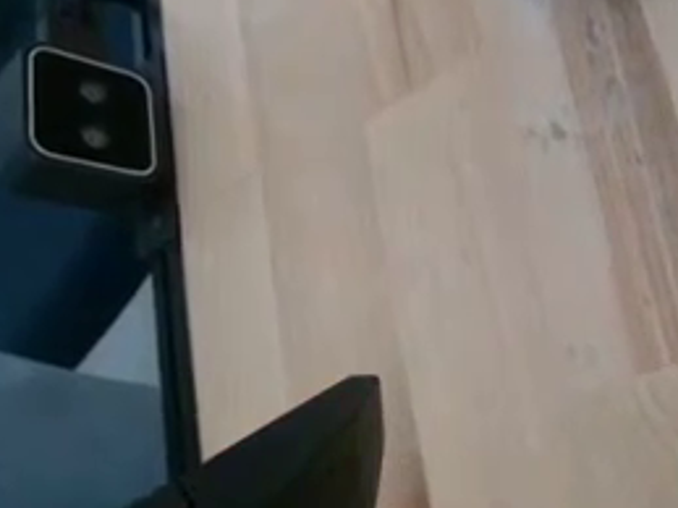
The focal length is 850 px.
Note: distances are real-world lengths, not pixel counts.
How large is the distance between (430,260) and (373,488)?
0.13 metres

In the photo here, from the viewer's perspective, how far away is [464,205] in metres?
0.23

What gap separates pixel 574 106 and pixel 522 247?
3.8 cm

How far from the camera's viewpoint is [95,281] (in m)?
0.99

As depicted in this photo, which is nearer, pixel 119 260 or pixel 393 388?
pixel 393 388

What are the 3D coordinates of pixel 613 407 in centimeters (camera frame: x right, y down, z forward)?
(6.2, 3.5, 18.3)

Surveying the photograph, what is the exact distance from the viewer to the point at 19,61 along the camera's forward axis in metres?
0.30

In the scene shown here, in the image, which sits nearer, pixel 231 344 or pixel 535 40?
pixel 535 40

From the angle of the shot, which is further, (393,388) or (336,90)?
(336,90)

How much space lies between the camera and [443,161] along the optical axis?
23.3cm

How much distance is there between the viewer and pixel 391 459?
0.23 m

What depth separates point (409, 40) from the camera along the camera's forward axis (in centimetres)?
25.1

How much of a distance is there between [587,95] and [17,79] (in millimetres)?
192

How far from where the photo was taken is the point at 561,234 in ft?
0.66

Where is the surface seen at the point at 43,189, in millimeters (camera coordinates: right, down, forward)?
(-96, -21, 306)

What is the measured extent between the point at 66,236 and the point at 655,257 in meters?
0.88

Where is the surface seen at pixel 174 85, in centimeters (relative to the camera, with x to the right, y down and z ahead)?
(-5.9, -6.3, 33.6)

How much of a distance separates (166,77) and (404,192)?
0.14 meters

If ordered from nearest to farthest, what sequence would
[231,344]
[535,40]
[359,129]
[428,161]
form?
1. [535,40]
2. [428,161]
3. [359,129]
4. [231,344]

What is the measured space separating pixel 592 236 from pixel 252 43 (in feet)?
0.52

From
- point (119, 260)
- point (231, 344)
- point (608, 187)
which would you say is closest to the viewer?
point (608, 187)

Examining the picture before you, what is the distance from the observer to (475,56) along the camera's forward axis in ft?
0.76

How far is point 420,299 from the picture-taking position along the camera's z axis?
0.756 ft
